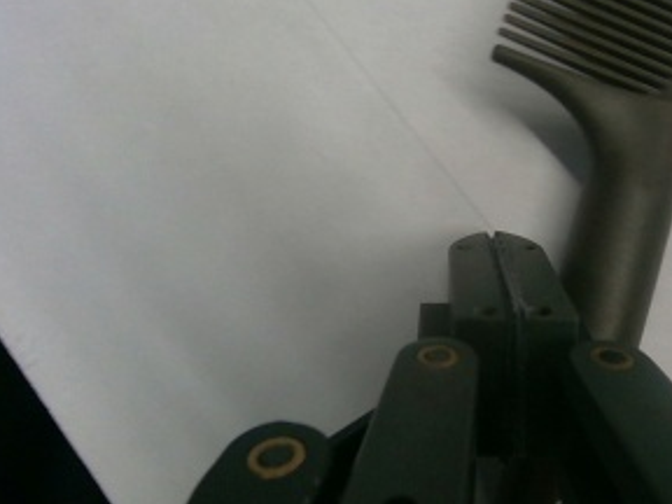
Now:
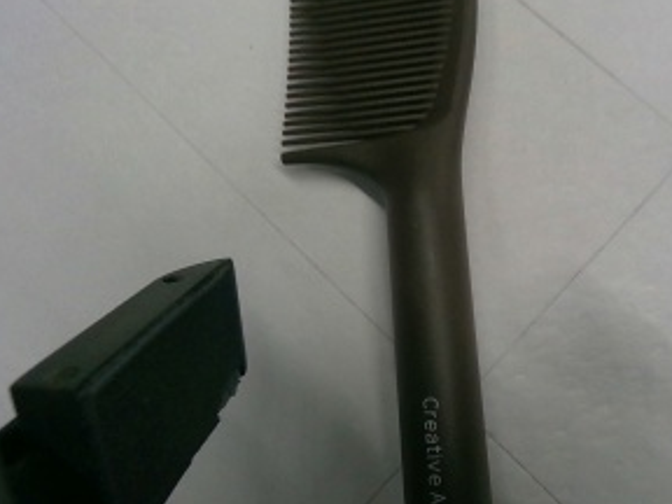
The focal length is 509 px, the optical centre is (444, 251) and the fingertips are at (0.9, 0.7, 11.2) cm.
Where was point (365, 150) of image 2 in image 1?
[590, 92]
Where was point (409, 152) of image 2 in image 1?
[638, 120]
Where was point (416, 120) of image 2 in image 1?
[660, 84]
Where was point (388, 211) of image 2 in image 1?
[585, 188]
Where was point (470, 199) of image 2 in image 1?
out of view
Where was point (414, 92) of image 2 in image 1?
[669, 48]
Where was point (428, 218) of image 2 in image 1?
[635, 209]
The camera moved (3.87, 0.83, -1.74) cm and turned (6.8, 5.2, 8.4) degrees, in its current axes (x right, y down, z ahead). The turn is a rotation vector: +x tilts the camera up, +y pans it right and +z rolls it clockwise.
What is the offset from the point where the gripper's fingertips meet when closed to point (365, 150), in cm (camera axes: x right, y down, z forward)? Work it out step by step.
Same point in image 1: (590, 92)
Lens distortion: small
With the camera's turn undone = (590, 92) rotated by (-6.8, -5.2, -8.4) degrees = (519, 143)
Parallax in x = 519 − 365 = 154 px
Pixels from centre = 519 − 444 = 75 px
Depth = (focal length × move right − pixels from centre × move ahead) ÷ parallax = (509 × 3.87 − 75 × (-1.74)) ÷ 154 = (1969.83 − (-130.5)) ÷ 154 = 2100.33 ÷ 154 = 13.6 cm
Right of the camera = (x − centre x) × depth ÷ focal length = (365 − 444) × 13.6 ÷ 509 = -2.1 cm
Down from the camera = (y − centre y) × depth ÷ focal length = (150 − 251) × 13.6 ÷ 509 = -2.7 cm
Offset = (right, down, depth) − fingertips = (-2.1, -2.7, 13.6) − (0.9, 0.7, 11.2) = (-3.0, -3.4, 2.4) cm
Would the fingertips close on that exact spot? no
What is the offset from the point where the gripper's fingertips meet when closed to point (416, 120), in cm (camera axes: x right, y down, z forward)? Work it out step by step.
Same point in image 1: (660, 84)
Lens distortion: small
With the camera's turn undone = (660, 84) rotated by (-6.8, -5.2, -8.4) degrees = (581, 128)
Parallax in x = 581 − 416 = 165 px
Pixels from centre = 581 − 444 = 137 px
Depth = (focal length × move right − pixels from centre × move ahead) ÷ parallax = (509 × 3.87 − 137 × (-1.74)) ÷ 165 = (1969.83 − (-238.38)) ÷ 165 = 2208.21 ÷ 165 = 13.4 cm
Right of the camera = (x − centre x) × depth ÷ focal length = (416 − 444) × 13.4 ÷ 509 = -0.7 cm
Down from the camera = (y − centre y) × depth ÷ focal length = (120 − 251) × 13.4 ÷ 509 = -3.4 cm
Offset = (right, down, depth) − fingertips = (-0.7, -3.4, 13.4) − (0.9, 0.7, 11.2) = (-1.6, -4.1, 2.2) cm
Would the fingertips close on that exact spot? no
